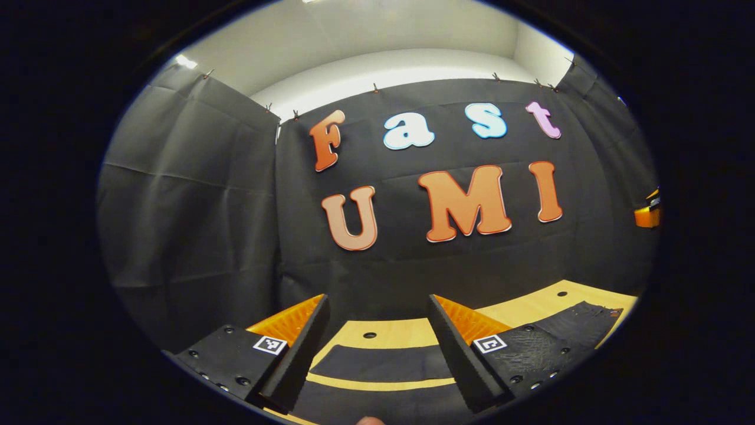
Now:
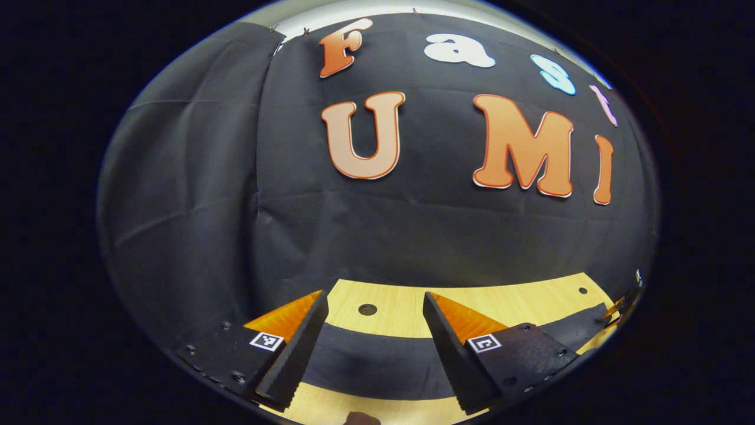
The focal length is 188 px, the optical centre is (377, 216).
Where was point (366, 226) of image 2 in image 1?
[363, 281]
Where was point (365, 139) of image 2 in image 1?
[354, 222]
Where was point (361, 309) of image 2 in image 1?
[364, 335]
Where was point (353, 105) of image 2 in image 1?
[342, 197]
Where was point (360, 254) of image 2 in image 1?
[362, 301]
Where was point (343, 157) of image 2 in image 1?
[341, 236]
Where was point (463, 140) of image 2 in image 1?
[417, 214]
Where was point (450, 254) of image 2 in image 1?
[425, 292]
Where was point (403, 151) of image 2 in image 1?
[379, 229]
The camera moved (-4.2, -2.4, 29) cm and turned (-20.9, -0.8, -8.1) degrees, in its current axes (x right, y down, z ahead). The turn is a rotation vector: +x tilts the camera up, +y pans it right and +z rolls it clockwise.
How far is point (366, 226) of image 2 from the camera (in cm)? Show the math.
In image 1: (363, 281)
Lens distortion: too large to triangulate
Depth by eye ≈ 62.1 cm
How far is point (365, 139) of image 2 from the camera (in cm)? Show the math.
In image 1: (354, 222)
Lens distortion: too large to triangulate
Depth by eye ≈ 54.7 cm
